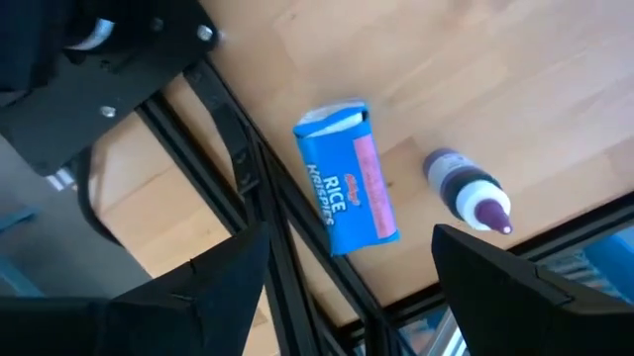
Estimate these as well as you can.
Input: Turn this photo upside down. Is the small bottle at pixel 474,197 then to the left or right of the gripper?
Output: Left.
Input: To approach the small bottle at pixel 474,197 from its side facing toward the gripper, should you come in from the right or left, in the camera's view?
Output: Left.
